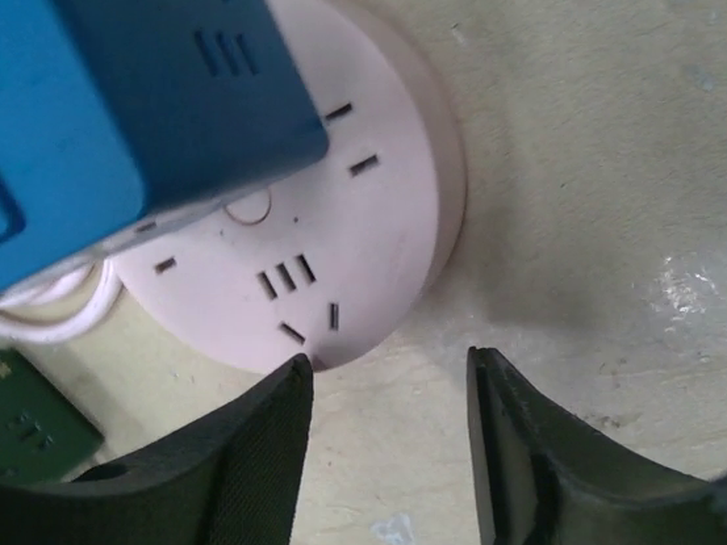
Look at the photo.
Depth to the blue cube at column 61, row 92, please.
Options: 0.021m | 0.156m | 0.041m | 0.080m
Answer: 0.080m
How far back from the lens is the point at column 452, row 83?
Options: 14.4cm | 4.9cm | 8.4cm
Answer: 14.4cm
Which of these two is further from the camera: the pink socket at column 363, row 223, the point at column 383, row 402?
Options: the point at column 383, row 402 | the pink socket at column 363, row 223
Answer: the point at column 383, row 402
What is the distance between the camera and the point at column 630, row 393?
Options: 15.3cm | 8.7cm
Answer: 15.3cm
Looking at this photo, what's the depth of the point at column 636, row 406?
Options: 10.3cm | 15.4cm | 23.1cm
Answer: 15.4cm
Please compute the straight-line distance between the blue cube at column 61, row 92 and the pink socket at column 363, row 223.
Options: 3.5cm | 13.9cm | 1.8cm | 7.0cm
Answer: 7.0cm
